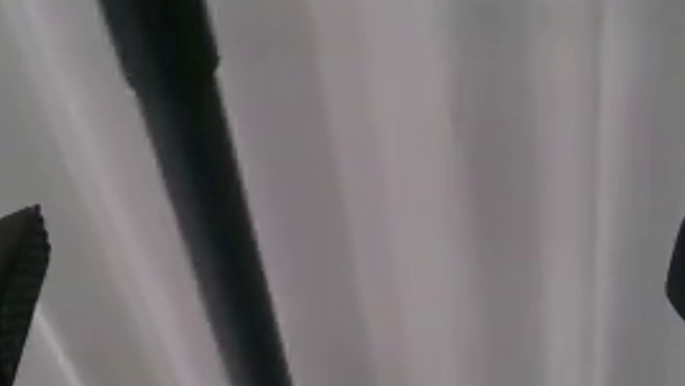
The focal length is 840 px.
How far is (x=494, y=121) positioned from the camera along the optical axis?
918 millimetres

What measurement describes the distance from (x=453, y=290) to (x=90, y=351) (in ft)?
1.882

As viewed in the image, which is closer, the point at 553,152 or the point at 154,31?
the point at 154,31

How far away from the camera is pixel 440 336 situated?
44.59 inches

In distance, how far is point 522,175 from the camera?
0.955 metres

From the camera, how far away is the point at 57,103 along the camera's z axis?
0.993 m

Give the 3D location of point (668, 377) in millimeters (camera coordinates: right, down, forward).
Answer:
(431, 246, 1113)

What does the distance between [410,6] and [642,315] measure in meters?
0.496

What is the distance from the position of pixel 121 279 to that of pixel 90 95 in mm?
316

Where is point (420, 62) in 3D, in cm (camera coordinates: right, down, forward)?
(8.0, -13.4, 88.9)

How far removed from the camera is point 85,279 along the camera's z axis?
3.857ft

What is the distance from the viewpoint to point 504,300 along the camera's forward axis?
1073mm

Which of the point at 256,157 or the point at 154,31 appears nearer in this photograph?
the point at 154,31

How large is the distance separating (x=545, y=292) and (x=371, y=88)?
13.92 inches

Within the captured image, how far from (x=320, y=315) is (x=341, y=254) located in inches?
4.31

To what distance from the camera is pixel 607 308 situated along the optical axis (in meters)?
1.034

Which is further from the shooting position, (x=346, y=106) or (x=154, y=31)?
(x=346, y=106)

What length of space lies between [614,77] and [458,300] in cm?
36.0

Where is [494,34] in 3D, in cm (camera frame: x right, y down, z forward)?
(15.0, -15.7, 85.6)

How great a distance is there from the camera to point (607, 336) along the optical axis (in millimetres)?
1057

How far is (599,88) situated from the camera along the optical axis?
86.9cm
